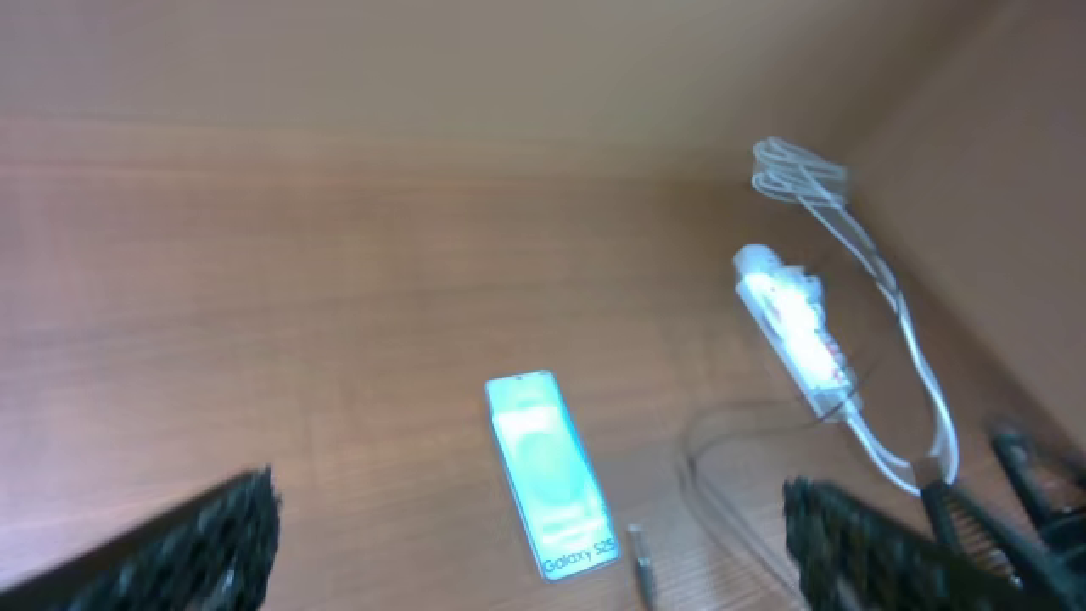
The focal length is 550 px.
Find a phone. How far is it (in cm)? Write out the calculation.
Position in the image: (548, 467)
Edges: (518, 376), (583, 571)
Size in pixels = sqrt((583 - 518)**2 + (571 - 376)**2) = 206 px
True size ~ 17.2 cm
Depth = focal length * true size / size in pixels = 550 * 17.2 / 206 = 45.9 cm
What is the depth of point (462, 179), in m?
0.665
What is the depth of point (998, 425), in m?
0.706
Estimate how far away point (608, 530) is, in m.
0.450
